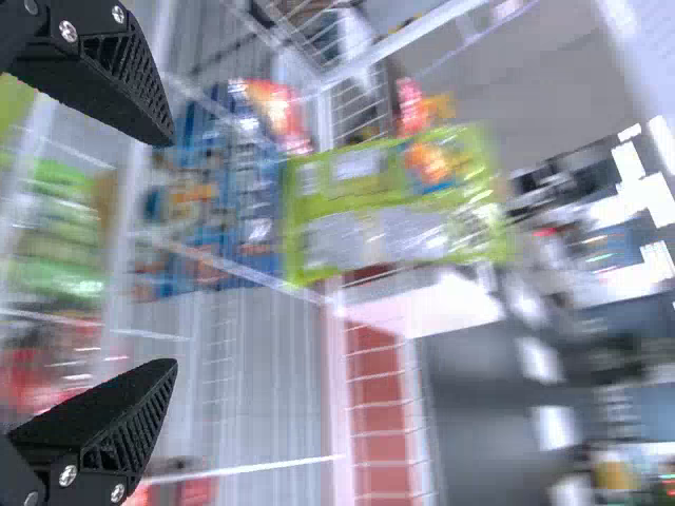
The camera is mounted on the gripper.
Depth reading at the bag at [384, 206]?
Maybe 42.2 cm.
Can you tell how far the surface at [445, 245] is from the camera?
The camera is 40.7 cm from the surface at [445, 245].
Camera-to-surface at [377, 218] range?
Maybe 41.8 cm.
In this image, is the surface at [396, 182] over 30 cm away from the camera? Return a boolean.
True
